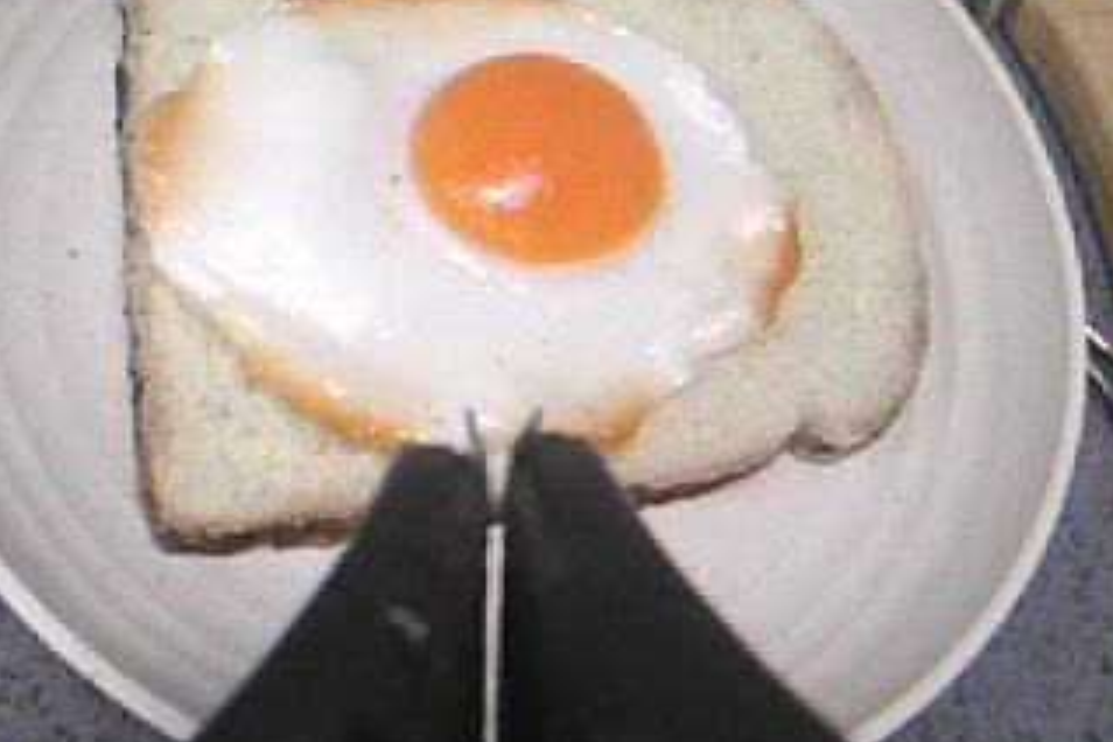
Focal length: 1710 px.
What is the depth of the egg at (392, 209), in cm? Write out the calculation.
True span: about 10.7 cm
Edge pixels: (137, 206), (791, 215)
Apparent span = sqrt((791 - 137)^2 + (215 - 206)^2) = 654 px
Distance from the camera = focal length * true span / apparent span = 1710 * 10.7 / 654 = 28.0 cm
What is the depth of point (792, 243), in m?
0.284
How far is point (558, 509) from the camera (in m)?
0.106
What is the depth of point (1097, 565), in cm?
28.9
